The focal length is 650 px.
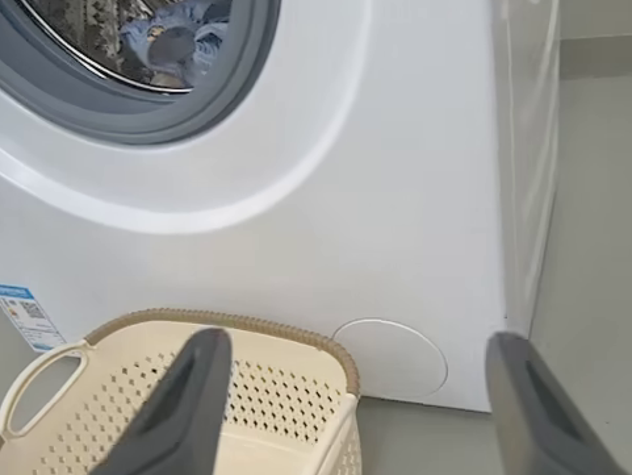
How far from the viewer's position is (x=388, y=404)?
61.5 centimetres

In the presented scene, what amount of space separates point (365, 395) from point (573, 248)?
1.016 ft

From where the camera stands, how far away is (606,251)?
0.713 meters

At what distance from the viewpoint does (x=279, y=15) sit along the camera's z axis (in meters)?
0.419

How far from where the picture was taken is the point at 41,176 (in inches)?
23.26

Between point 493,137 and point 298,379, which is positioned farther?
point 298,379

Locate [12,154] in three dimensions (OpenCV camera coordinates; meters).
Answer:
(-0.274, -0.075, 0.588)

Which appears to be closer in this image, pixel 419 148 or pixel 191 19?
pixel 419 148

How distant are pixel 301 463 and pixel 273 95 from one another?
0.334 meters

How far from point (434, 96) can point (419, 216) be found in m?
0.093

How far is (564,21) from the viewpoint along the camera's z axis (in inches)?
41.13

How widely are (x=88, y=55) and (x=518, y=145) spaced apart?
388 mm

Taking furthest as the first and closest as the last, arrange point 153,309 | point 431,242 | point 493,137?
1. point 153,309
2. point 431,242
3. point 493,137

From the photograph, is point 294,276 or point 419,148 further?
point 294,276

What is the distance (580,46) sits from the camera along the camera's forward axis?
99.7cm

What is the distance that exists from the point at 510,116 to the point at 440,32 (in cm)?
9.0

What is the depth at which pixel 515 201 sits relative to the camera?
45.8cm

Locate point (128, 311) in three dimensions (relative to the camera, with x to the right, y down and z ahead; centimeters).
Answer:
(-18.8, 7.4, 65.2)

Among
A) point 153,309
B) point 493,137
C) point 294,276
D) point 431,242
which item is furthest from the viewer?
point 153,309

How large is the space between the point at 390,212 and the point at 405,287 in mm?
72

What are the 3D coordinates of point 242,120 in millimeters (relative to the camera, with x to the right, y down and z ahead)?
(-54, -87, 480)

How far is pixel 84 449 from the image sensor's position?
1.924ft

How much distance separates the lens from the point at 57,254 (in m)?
0.637
